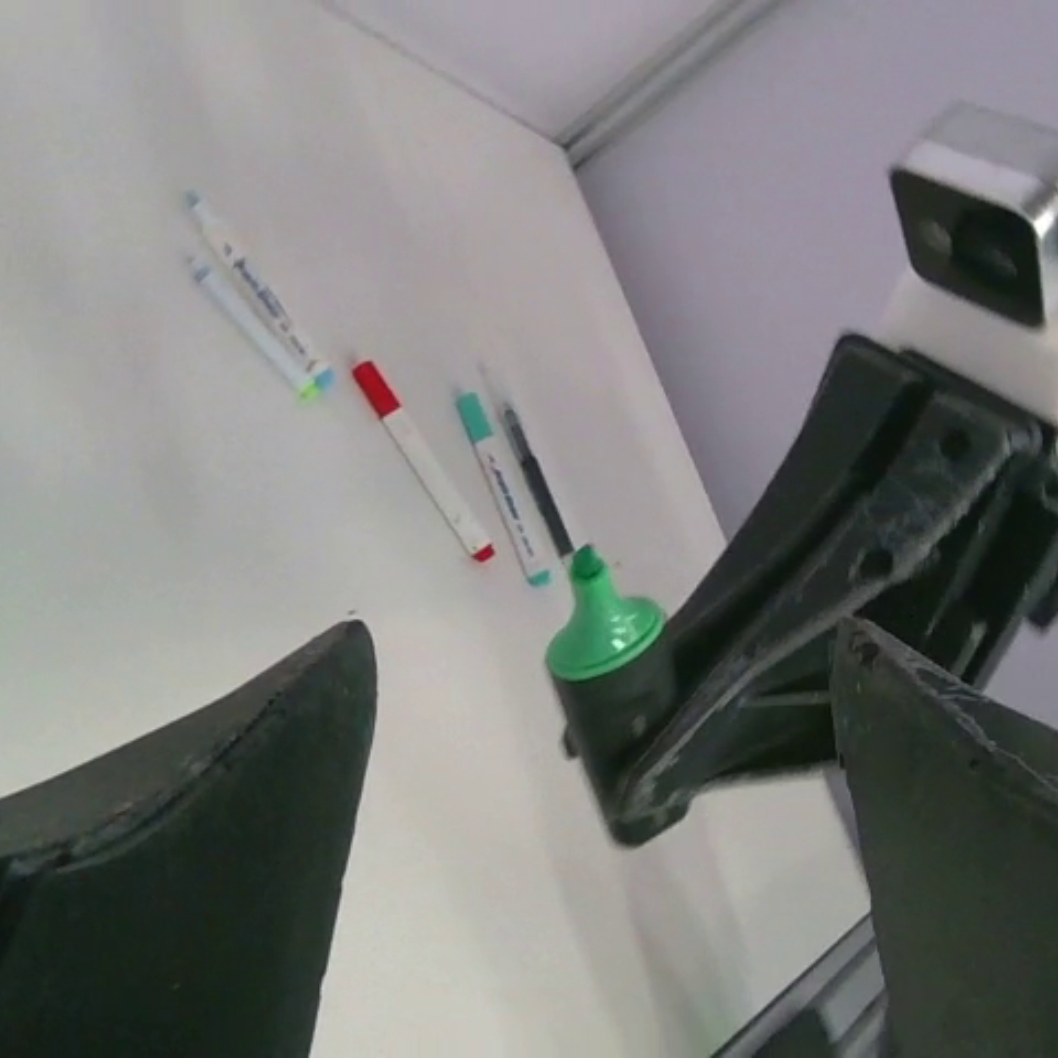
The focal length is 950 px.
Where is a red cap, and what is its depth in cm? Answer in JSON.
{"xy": [364, 373], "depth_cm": 49.6}
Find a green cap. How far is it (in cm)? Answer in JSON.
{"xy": [611, 629], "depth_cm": 19.0}
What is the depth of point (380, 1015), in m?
0.349
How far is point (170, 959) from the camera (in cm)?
8.0
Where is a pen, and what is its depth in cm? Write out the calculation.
Location: (214, 230)
Edges: (188, 192), (327, 385)
Apparent span = √((327 − 188)² + (385 − 192)²) = 238 px
True span ≈ 11.5 cm
Distance from the camera = focal length × true span / apparent span = 950 × 11.5 / 238 = 45.9 cm
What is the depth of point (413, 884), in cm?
38.7
